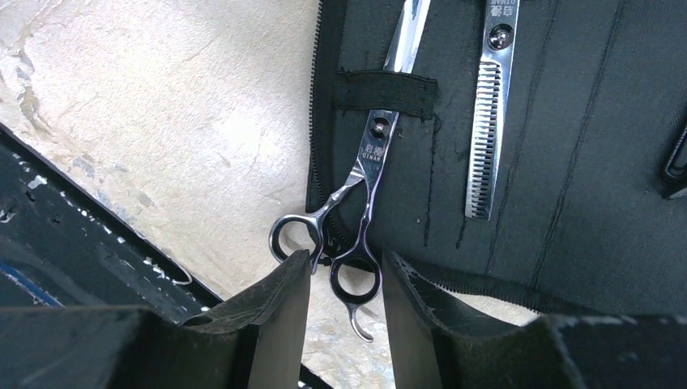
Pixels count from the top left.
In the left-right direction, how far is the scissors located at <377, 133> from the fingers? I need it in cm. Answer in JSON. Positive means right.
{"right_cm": 1.4}

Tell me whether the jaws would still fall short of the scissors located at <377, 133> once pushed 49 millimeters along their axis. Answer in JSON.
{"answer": false}

